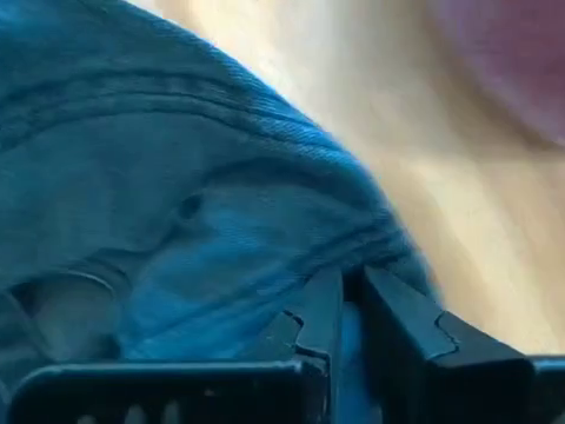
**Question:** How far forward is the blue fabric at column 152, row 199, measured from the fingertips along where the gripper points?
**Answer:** 0.5 cm.

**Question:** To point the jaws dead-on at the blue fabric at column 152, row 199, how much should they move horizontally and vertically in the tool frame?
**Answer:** 5.7 cm to the left, 2.2 cm up.

